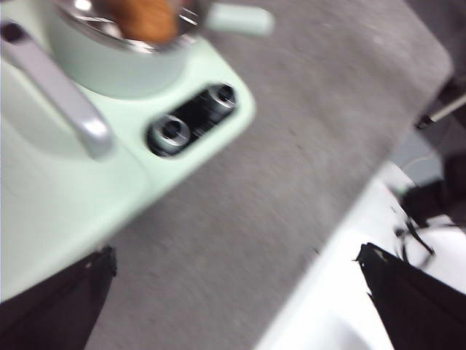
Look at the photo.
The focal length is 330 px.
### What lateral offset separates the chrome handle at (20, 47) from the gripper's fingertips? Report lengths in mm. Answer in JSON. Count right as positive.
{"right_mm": -174}

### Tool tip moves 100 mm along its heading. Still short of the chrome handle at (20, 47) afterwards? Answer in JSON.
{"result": true}

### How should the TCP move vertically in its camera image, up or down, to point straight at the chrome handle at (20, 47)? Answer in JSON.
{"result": "up"}

